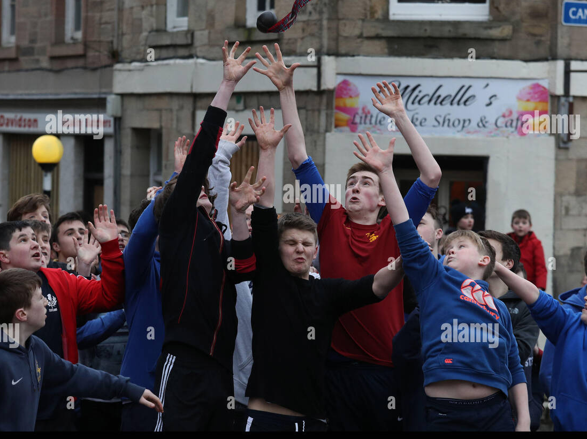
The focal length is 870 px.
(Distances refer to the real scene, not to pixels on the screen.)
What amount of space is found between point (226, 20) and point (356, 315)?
28.7 ft

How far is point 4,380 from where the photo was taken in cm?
416

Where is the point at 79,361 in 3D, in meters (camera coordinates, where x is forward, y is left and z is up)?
(5.87, 1.44, -0.95)

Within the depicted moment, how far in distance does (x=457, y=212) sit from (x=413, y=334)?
666cm

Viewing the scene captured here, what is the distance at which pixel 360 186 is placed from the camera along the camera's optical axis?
4958 mm

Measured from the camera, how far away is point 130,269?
483 centimetres

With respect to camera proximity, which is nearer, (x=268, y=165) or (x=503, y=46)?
(x=268, y=165)

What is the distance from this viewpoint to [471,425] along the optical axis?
13.2 ft

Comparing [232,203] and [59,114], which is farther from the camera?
[59,114]

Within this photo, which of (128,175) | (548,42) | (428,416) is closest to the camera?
(428,416)

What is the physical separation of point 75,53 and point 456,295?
1274 centimetres

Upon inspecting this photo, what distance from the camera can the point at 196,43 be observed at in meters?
13.0

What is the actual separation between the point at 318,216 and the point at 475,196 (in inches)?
276

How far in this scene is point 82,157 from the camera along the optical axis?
16.0 metres

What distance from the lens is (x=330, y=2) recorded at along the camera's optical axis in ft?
37.4

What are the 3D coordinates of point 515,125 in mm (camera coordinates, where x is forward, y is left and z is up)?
(11246, -2882, 1229)

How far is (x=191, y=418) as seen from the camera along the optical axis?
4.27m

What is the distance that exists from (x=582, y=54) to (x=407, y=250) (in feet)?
26.2

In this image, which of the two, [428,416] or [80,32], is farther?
[80,32]

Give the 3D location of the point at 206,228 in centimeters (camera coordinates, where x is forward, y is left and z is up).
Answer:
(448, 45, -5)

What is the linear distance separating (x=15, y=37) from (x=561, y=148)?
11.5 meters

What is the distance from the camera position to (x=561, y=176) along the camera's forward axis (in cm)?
1114

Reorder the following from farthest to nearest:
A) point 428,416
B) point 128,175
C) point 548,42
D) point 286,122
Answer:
1. point 128,175
2. point 548,42
3. point 286,122
4. point 428,416
